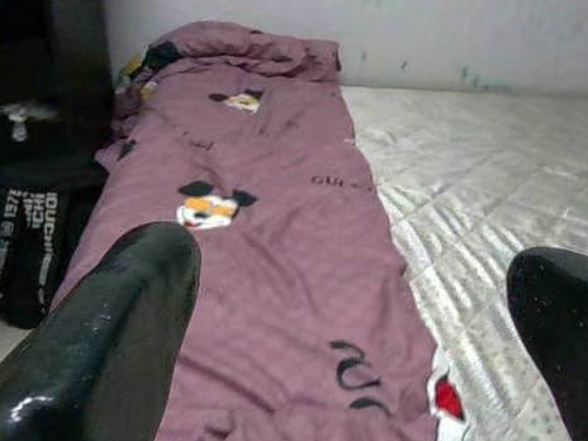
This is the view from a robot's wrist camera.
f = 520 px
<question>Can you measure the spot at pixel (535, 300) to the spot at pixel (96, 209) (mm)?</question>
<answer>769 mm</answer>
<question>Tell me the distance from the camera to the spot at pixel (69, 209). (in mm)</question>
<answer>1052 mm</answer>
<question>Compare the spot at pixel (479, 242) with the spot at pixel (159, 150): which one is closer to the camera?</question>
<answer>The spot at pixel (479, 242)</answer>
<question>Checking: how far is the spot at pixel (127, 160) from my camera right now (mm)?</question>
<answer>890 mm</answer>
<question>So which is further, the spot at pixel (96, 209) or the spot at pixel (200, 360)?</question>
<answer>The spot at pixel (96, 209)</answer>
